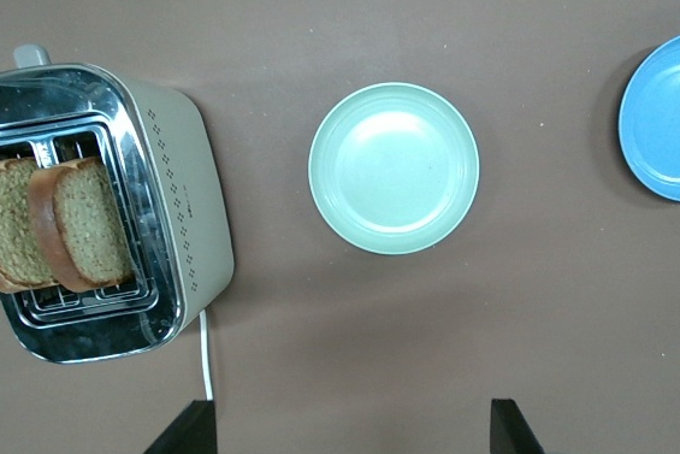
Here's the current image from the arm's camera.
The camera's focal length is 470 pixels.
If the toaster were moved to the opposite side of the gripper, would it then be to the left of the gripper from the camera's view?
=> no
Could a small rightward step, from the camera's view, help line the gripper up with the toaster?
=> no
